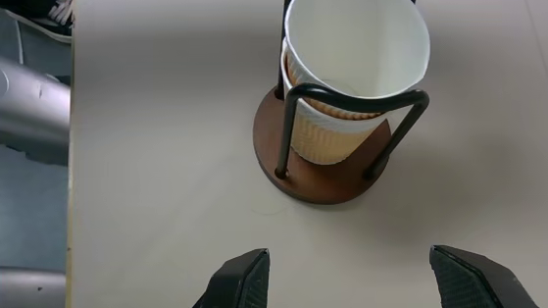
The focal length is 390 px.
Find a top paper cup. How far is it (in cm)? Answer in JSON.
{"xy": [356, 34], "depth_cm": 22.7}
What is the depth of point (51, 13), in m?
1.008
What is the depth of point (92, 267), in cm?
25.3
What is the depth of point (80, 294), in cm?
25.0
